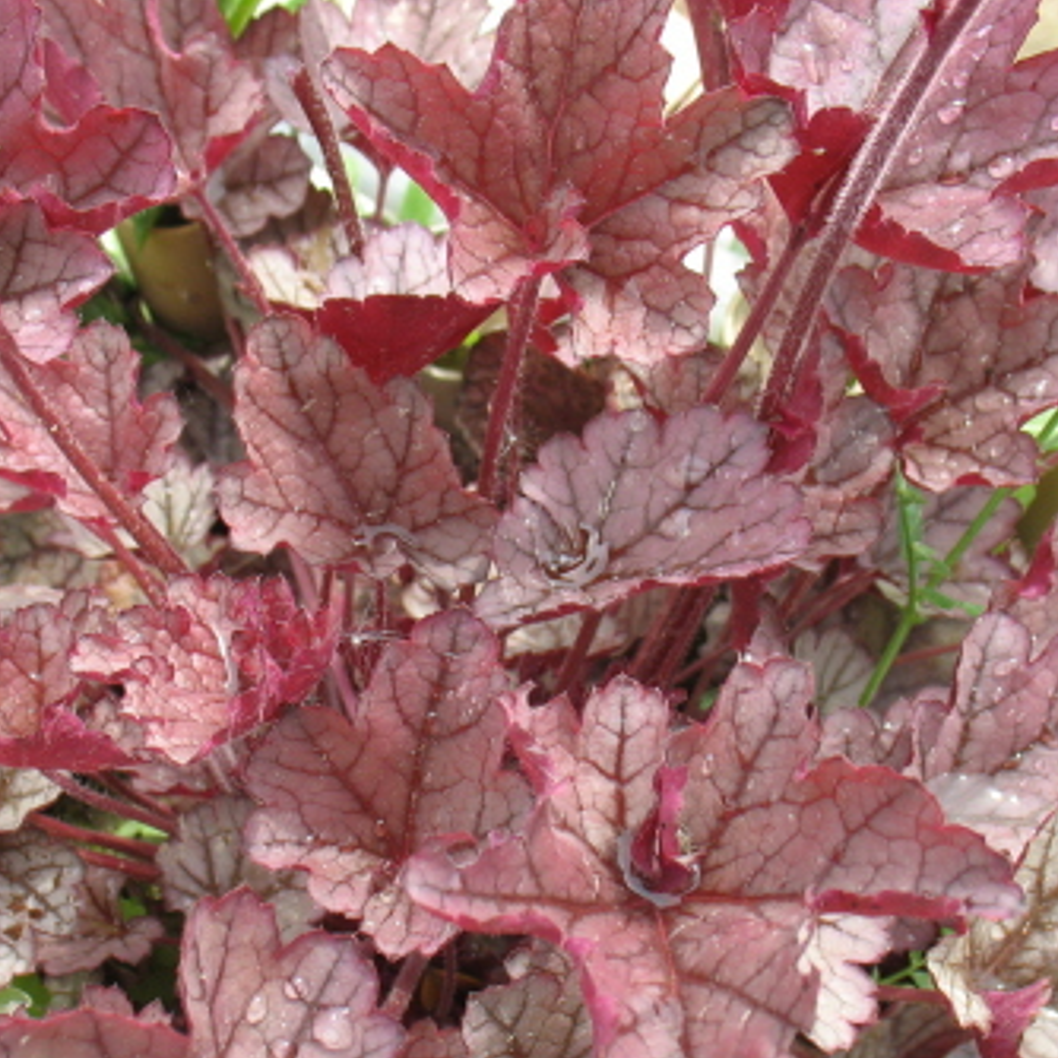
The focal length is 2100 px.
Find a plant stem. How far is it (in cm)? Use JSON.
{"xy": [99, 486], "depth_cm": 39.1}
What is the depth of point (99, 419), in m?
0.404
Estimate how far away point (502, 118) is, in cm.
36.7
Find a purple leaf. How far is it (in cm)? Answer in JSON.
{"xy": [711, 917], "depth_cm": 35.0}
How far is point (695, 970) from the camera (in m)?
0.341
